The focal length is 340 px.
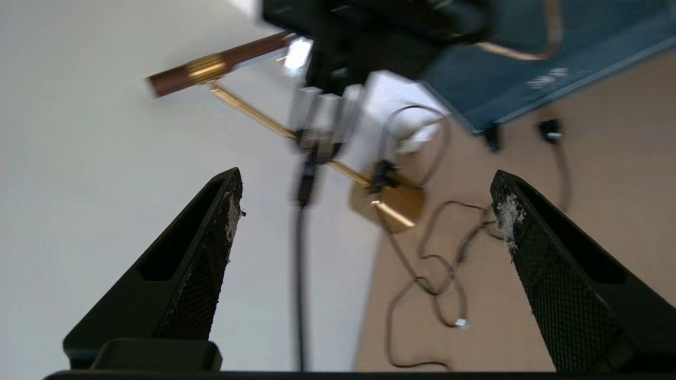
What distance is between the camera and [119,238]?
46.7cm

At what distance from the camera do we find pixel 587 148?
0.47 metres

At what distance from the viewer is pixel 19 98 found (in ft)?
1.49

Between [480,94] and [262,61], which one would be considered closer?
[480,94]

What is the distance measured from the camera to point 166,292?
73 millimetres

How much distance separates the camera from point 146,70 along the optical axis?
1.871 feet

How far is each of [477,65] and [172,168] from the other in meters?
0.51

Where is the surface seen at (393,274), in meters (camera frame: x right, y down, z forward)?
(0.107, 0.153, 0.659)

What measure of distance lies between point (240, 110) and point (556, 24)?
51.8cm

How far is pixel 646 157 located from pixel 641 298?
45.8cm

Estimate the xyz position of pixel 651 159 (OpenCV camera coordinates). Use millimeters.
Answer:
(370, -41, 401)

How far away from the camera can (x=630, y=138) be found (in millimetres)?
432

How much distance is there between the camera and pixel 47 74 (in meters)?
0.48

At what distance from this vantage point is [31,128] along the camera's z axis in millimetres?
451

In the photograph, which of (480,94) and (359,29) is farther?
(480,94)

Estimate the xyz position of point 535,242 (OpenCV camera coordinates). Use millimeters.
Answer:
(56, 14, 97)

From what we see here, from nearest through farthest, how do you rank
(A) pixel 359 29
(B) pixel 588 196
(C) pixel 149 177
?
1. (A) pixel 359 29
2. (B) pixel 588 196
3. (C) pixel 149 177

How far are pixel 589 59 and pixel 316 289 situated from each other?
0.56m

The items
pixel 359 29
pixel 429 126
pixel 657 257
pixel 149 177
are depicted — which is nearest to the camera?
pixel 359 29

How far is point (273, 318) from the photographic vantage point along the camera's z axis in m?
0.56

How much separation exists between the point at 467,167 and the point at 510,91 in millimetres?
151

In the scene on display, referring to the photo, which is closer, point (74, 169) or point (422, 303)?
point (74, 169)

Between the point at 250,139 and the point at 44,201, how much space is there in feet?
1.04
